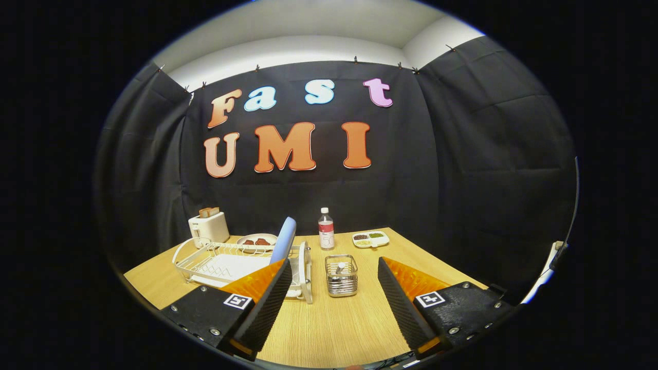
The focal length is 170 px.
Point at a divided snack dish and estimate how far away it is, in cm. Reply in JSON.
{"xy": [370, 238], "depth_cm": 65.8}
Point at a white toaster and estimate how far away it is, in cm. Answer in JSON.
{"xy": [208, 226], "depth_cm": 55.0}
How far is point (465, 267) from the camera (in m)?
0.606
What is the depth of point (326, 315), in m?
0.245
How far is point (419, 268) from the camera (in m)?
0.399
